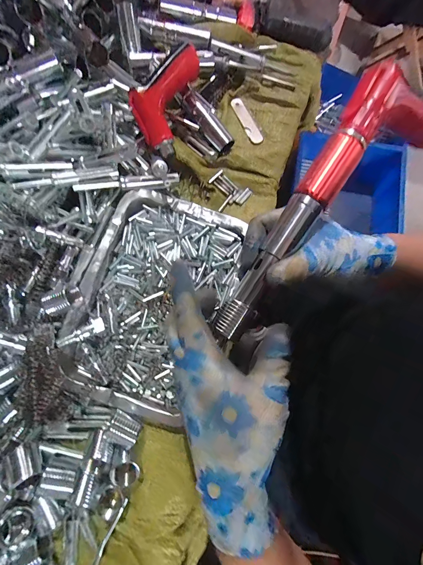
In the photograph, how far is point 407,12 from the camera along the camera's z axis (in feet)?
2.98

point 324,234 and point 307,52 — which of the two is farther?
point 307,52

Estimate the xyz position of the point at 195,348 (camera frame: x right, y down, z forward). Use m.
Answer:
(-0.011, 0.046, 0.195)

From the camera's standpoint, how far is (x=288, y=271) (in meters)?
0.23

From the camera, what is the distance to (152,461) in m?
0.31

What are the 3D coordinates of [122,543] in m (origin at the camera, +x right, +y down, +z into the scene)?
(-0.091, 0.267, 0.285)

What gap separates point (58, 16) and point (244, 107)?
29.1cm

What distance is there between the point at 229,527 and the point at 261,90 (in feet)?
1.72

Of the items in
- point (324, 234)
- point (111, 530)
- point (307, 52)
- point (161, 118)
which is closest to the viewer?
point (324, 234)

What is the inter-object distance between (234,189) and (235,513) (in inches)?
13.87

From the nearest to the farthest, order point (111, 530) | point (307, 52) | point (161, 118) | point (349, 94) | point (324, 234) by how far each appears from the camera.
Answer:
point (324, 234), point (111, 530), point (161, 118), point (307, 52), point (349, 94)

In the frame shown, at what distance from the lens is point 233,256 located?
13.95 inches

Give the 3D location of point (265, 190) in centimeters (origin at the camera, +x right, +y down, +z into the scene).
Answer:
(7.7, -13.1, 39.4)

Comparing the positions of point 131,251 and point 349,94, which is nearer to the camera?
point 131,251

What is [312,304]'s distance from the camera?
411 millimetres

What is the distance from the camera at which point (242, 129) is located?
1.376 ft

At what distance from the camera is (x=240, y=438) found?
0.598ft

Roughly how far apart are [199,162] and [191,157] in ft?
0.04

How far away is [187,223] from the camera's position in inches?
14.46

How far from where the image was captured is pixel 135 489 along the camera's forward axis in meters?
0.31

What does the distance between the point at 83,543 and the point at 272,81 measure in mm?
640

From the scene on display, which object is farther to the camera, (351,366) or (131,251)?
(351,366)

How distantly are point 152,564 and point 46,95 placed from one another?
1.843 ft
